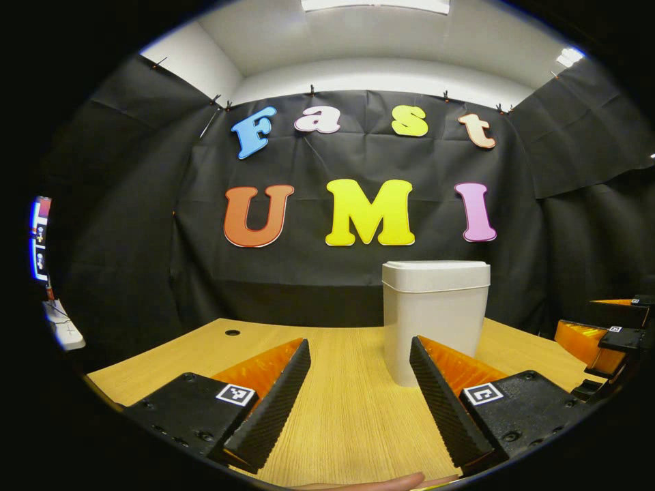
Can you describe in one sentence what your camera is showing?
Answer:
A gripper with black and orange fingers is held over a light wooden table with a white lidded bin on it, in front of black cloth with colourful letters spelling "Fast UMI".
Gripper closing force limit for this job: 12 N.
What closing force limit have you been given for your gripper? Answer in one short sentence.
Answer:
My gripper's closing force limit is 12 N.
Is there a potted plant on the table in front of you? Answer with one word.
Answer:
No
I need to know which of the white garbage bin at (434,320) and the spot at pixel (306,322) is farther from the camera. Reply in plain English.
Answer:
For the white garbage bin at (434,320) versus the spot at pixel (306,322), the deeper object is the spot at pixel (306,322).
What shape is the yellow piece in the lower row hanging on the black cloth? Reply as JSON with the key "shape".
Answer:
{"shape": "letter M"}
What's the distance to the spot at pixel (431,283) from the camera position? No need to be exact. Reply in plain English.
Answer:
The camera sees the spot at pixel (431,283) at a depth of 300mm.
